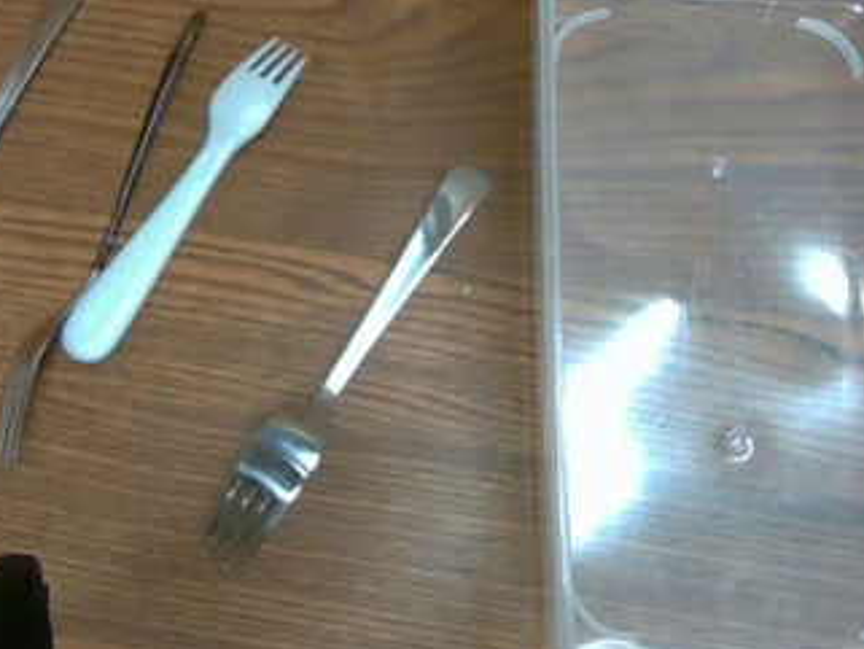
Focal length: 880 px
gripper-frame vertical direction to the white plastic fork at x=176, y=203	down
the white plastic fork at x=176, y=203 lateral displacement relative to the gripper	12.4cm left
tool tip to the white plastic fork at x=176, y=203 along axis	26.7cm
